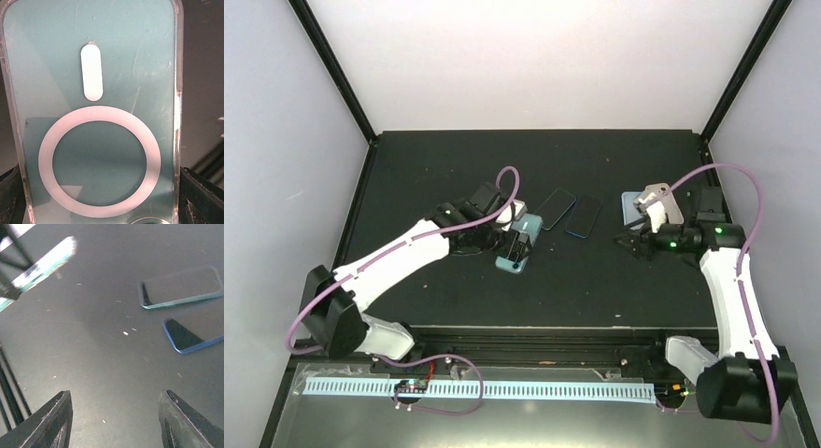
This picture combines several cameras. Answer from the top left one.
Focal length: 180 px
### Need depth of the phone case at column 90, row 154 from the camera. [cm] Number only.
8.4

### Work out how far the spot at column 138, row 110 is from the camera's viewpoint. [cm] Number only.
8.2

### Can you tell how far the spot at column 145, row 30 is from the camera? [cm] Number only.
7.6

